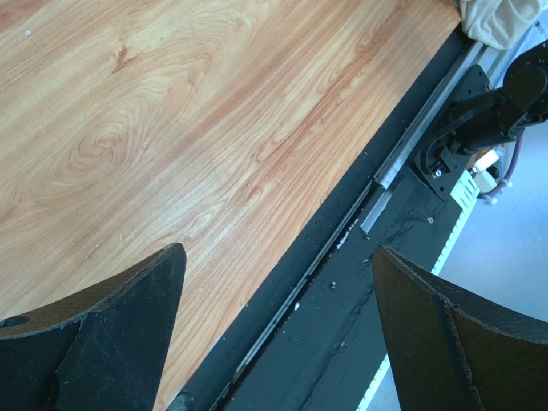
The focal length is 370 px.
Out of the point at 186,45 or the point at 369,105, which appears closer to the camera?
the point at 186,45

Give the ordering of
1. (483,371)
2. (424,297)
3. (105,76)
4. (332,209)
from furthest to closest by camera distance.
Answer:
(332,209) → (105,76) → (424,297) → (483,371)

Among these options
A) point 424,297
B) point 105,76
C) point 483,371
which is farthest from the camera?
point 105,76

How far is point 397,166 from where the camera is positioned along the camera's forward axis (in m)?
0.409

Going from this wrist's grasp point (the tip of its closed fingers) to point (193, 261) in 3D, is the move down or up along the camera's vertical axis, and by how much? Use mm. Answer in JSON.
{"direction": "down", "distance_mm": 24}

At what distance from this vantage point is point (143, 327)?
0.105 metres

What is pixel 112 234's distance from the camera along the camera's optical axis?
0.267 m

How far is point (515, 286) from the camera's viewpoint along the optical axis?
49.9 centimetres

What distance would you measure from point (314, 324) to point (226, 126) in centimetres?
19.4

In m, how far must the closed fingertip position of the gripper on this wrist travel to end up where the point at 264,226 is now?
0.176

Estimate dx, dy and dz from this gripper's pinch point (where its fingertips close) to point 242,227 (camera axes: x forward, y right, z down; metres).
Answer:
(0.166, -0.029, -0.002)

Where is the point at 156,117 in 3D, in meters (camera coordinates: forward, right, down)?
(0.289, -0.091, -0.068)

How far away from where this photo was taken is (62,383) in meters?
0.066

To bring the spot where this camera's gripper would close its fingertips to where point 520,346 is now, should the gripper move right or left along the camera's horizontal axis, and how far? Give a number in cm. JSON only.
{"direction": "right", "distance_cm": 3.8}

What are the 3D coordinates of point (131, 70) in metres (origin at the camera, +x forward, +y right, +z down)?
(0.283, -0.109, -0.103)

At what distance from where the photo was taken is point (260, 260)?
12.60 inches

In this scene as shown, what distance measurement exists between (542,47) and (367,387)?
36.7 cm

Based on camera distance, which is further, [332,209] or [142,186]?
[332,209]

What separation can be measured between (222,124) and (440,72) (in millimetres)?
323

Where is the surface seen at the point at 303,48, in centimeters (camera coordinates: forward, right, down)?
(36.3, 2.9, -15.4)

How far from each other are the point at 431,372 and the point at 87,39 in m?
0.299

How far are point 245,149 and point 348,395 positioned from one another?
0.248 m

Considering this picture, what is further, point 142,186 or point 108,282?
point 142,186

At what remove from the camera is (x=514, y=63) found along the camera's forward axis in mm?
369

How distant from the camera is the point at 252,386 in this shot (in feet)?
0.998

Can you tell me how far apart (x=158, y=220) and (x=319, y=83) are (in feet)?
0.677

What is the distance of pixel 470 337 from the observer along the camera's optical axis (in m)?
0.074
